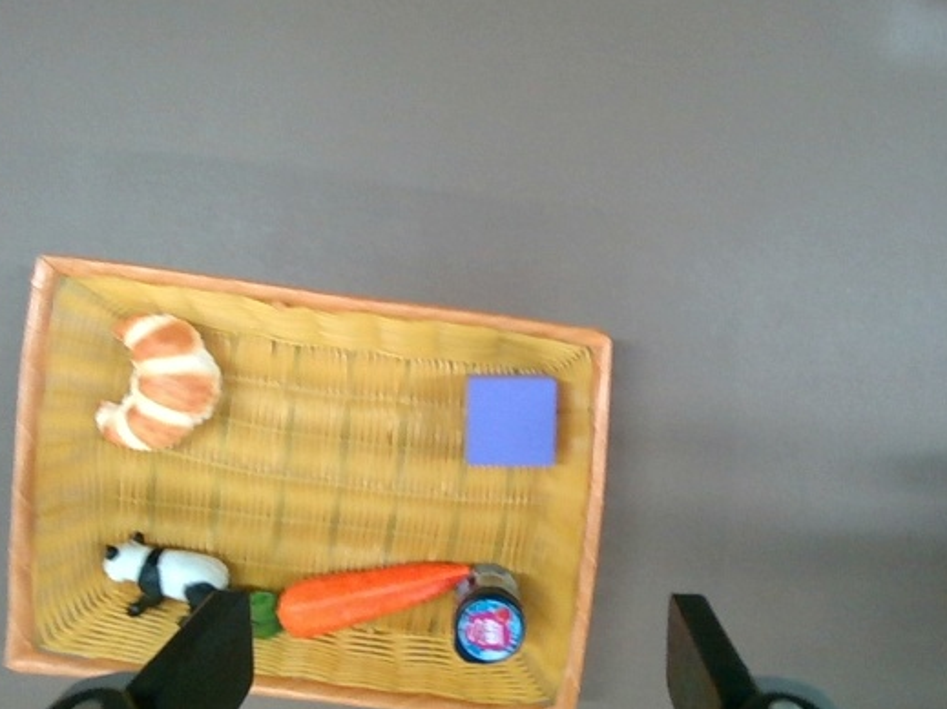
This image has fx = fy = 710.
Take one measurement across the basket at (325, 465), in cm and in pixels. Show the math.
Physical size ≈ 39.7 cm
Opposite edges: (14, 461), (599, 523)
Size in the image = √((599 − 14)² + (523 − 461)²) = 588 px
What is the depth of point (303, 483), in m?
0.54
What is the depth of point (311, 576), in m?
0.54
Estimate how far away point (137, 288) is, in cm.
48.8
